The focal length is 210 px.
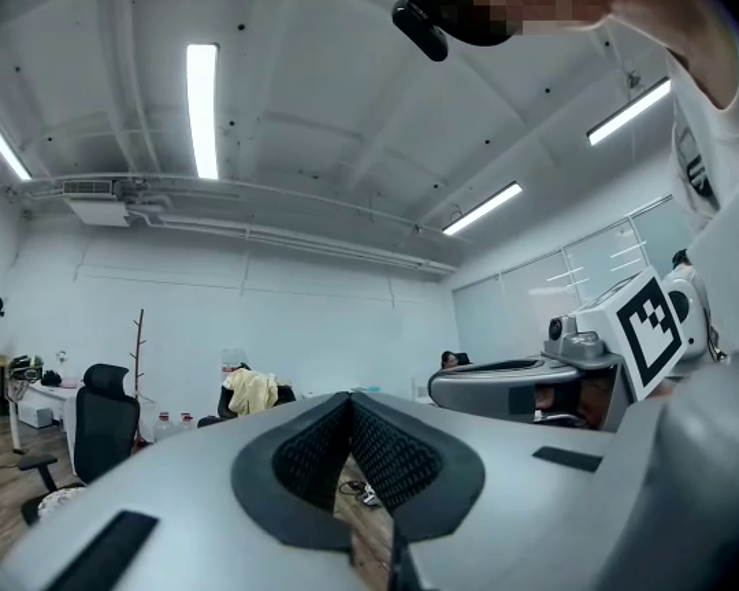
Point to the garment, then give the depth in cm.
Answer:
(249, 391), 59.9 cm

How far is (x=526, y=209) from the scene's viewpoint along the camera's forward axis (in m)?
2.796

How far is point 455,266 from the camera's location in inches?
158.35

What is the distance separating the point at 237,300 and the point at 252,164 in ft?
5.862

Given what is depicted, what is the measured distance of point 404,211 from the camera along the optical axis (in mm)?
3635

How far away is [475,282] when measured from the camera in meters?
3.617

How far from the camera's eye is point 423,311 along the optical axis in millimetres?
3925

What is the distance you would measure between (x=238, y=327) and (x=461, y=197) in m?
3.924

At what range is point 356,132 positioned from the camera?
2.119 meters

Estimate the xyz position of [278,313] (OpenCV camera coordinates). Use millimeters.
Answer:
(-1213, 254, 2583)

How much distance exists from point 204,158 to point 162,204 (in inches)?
46.49

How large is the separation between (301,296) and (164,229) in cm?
226.1

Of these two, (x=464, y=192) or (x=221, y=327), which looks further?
(x=464, y=192)

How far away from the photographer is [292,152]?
7.293 feet

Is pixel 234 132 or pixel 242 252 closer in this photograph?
pixel 234 132

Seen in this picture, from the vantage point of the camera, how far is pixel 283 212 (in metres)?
2.896

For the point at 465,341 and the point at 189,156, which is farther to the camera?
the point at 465,341

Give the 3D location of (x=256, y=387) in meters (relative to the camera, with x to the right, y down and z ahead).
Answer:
(-0.383, 0.325, 0.615)
